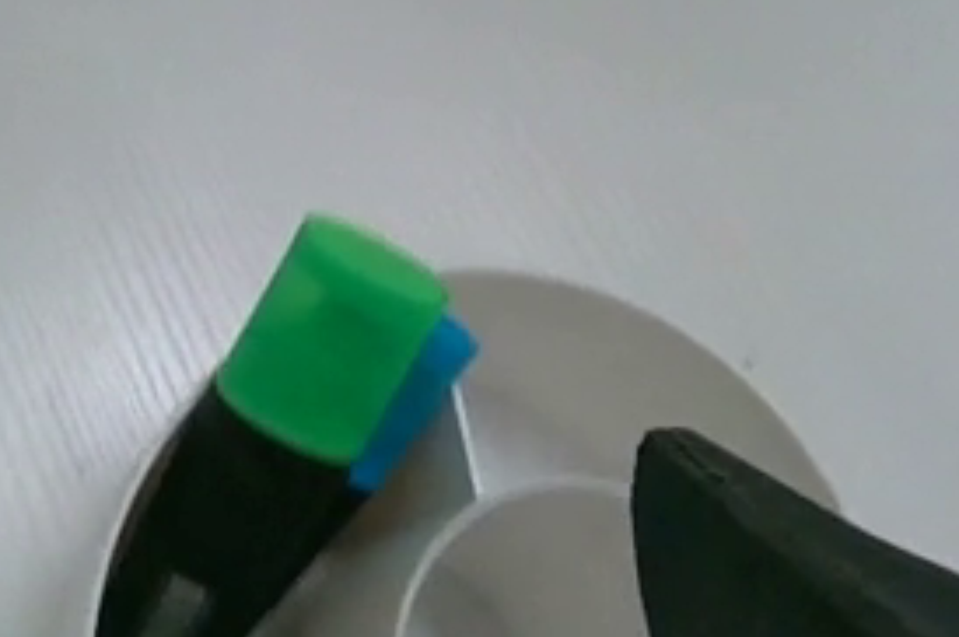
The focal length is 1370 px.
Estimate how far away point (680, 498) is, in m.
0.13
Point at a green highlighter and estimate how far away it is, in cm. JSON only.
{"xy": [243, 502], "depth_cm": 22.7}
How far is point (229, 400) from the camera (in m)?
0.22
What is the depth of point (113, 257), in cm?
32.9
